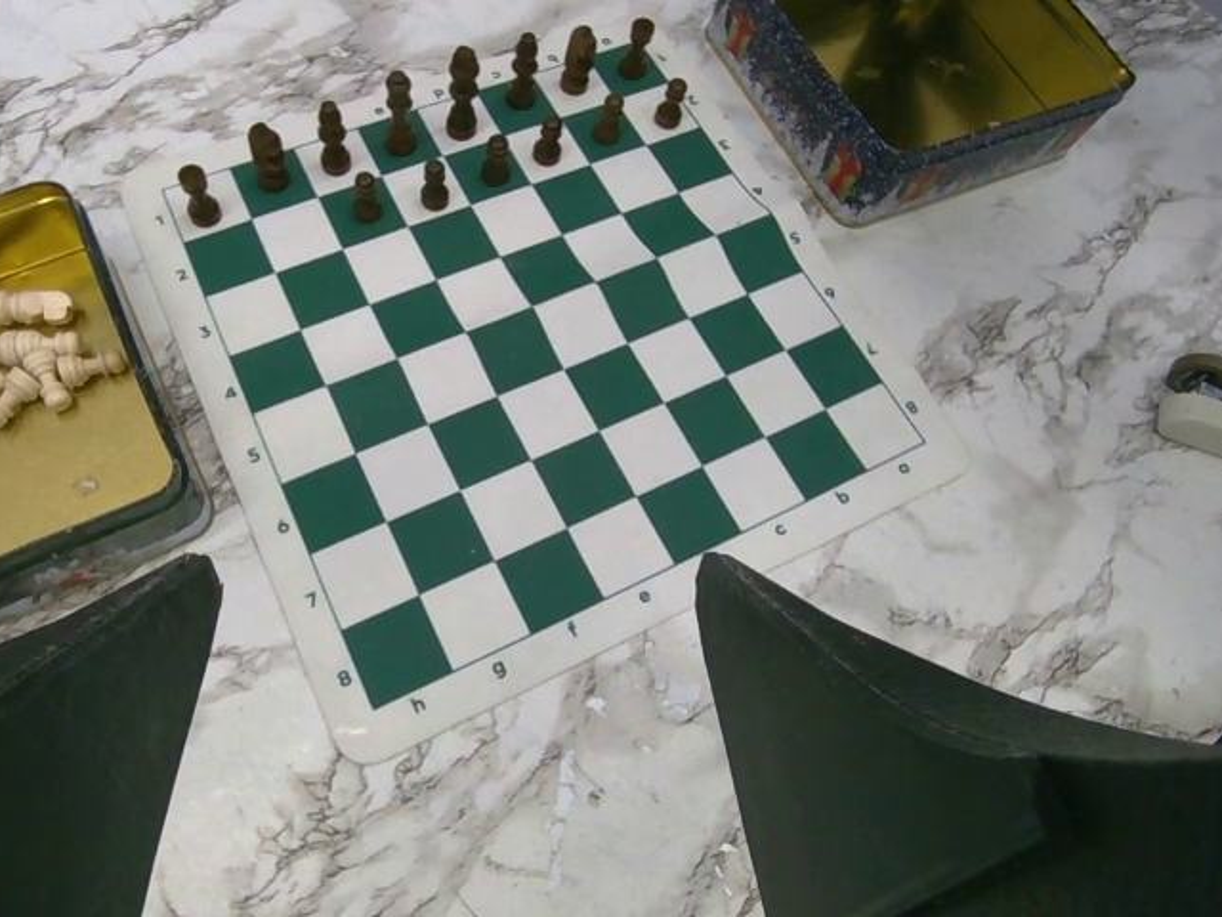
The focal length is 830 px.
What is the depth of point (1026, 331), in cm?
44.4
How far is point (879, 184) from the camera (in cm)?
43.5
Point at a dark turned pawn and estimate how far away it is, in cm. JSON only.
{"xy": [333, 132], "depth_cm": 42.6}
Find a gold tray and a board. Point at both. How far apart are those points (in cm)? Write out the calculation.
Gold tray: pixel (50, 482), depth ≈ 37.3 cm
Board: pixel (550, 386), depth ≈ 41.0 cm
Difference in the image plane ≈ 23.4 cm
Depth difference = 41.0 - 37.3 = 3.7 cm
Total distance = sqrt(difference in the image plane^2 + depth difference^2) = sqrt(23.4^2 + 3.7^2) = 23.7 cm
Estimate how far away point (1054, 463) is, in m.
0.415
